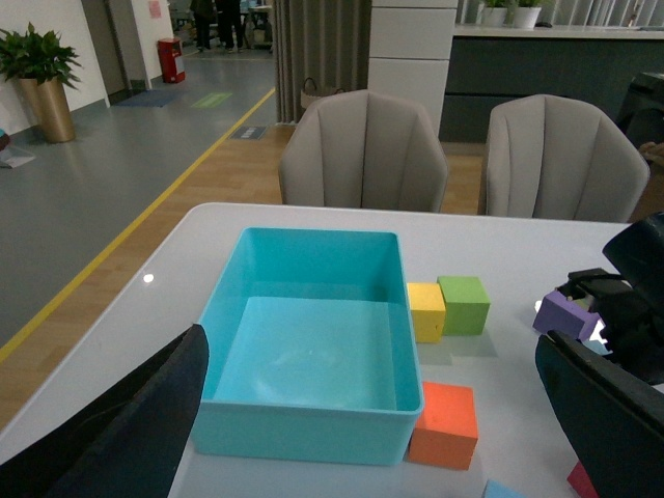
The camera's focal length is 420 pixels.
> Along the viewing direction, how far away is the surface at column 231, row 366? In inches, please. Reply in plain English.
Relative to the camera, the surface at column 231, row 366 sits at a depth of 21.0 inches.
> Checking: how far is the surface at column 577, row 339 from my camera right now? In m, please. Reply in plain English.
The range from the camera to the surface at column 577, row 339 is 0.546 metres.
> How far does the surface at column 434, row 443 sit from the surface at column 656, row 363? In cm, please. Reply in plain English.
The surface at column 656, row 363 and the surface at column 434, row 443 sit about 21.0 centimetres from each other.
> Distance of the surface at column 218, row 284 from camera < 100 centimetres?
yes
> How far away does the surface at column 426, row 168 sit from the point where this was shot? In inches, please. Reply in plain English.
From the viewpoint of this photo, the surface at column 426, row 168 is 38.4 inches away.
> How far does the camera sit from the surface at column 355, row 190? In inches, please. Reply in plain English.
Looking through the camera, the surface at column 355, row 190 is about 40.0 inches away.
